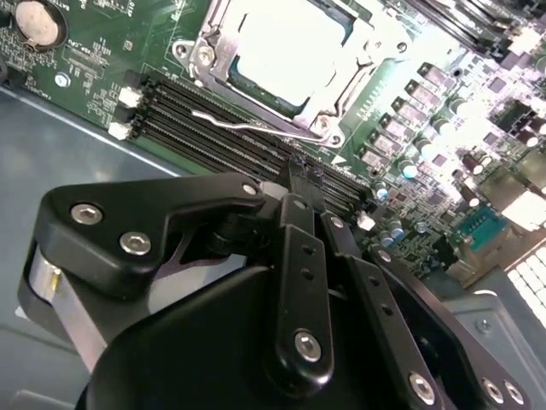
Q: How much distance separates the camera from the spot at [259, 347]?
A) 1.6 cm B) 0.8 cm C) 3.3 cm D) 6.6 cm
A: D
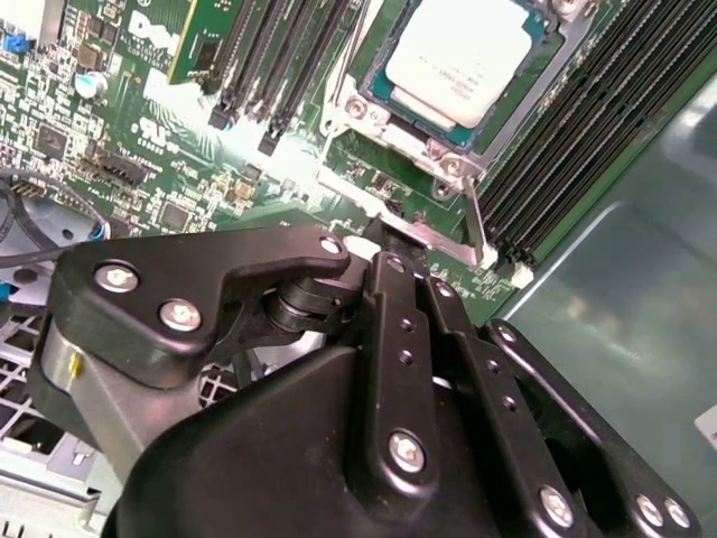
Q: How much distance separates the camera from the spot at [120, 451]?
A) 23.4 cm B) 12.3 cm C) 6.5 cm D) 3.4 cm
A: C
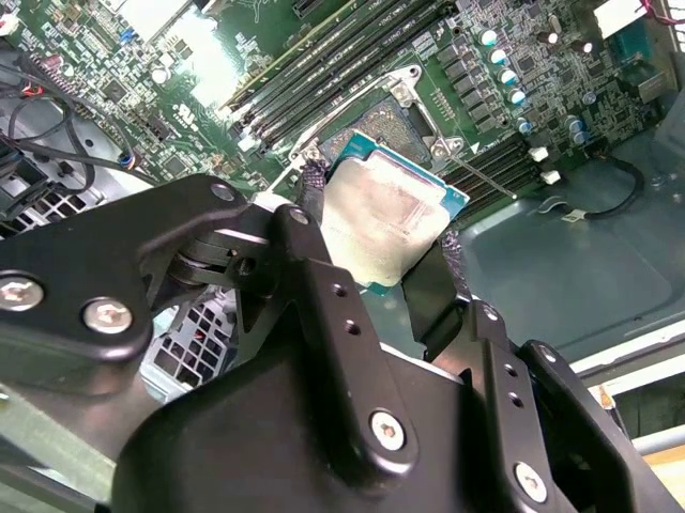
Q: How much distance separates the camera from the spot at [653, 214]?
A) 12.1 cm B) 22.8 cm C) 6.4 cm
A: B
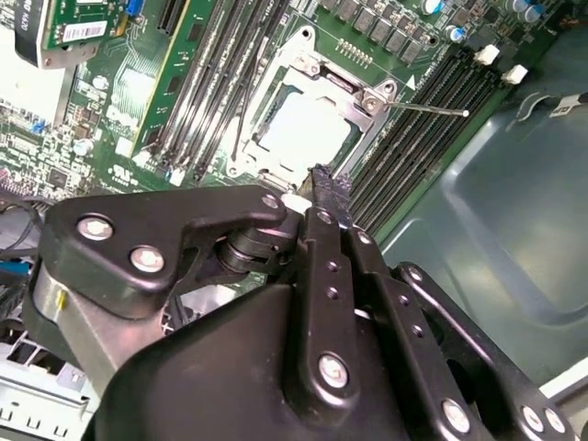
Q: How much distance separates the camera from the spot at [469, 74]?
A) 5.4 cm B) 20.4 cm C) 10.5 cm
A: B
